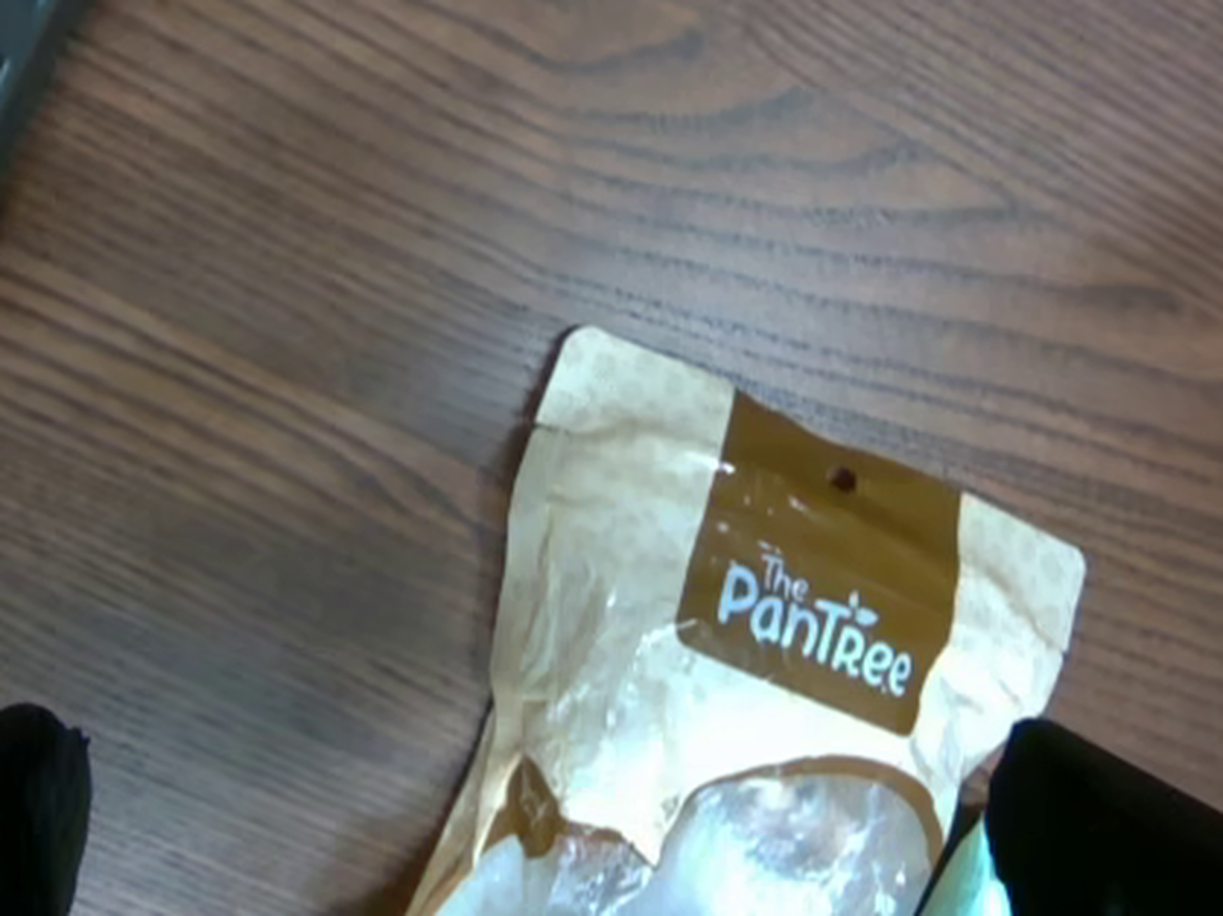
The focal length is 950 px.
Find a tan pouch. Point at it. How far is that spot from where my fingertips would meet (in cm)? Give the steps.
Where the fingertips would meet: at (515, 764), depth ~ 9.5 cm
Tan pouch: at (786, 616), depth ~ 21.6 cm
Forward = object depth - fingertip depth = 21.6 - 9.5 = 12.1 cm
Right of the fingertips ~ 6.1 cm
Down from the fingertips ~ 0.9 cm
Straight-line distance = sqrt(forward**2 + right**2 + down**2) = sqrt(12.1**2 + 6.1**2 + 0.9**2) = 13.6 cm
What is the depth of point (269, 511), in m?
0.233
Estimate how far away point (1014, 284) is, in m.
0.246
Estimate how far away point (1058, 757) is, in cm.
8.5
